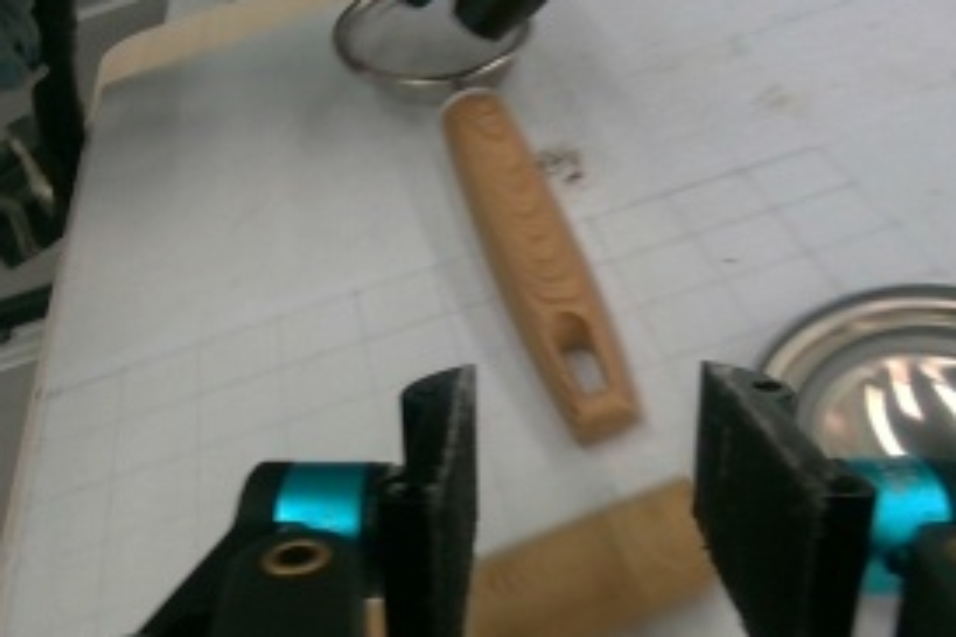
Q: Let me know the depth of the handle at (551, 288). [m] A rough figure will do.
A: 0.18
Q: Could you tell me whether the handle at (551, 288) would fit into a gap 0.01 meters wide?
A: No.
